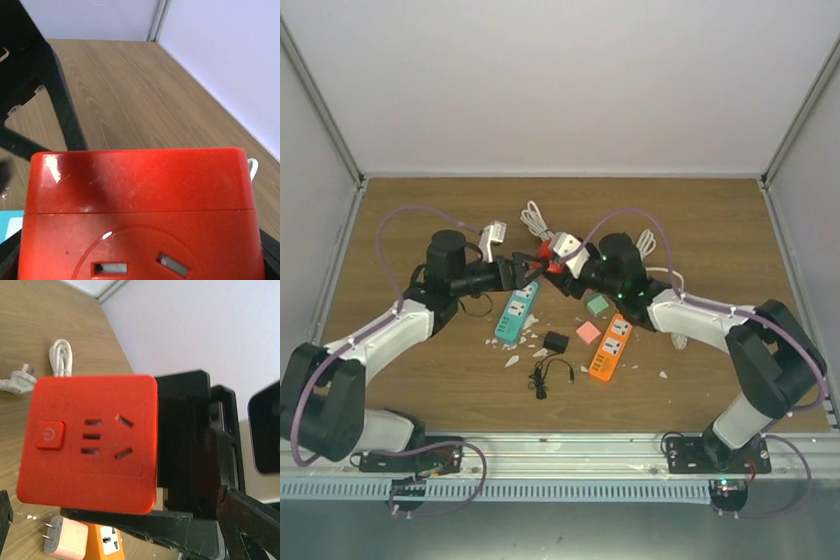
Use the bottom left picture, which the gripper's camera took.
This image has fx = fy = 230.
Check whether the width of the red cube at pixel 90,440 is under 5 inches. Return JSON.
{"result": true}
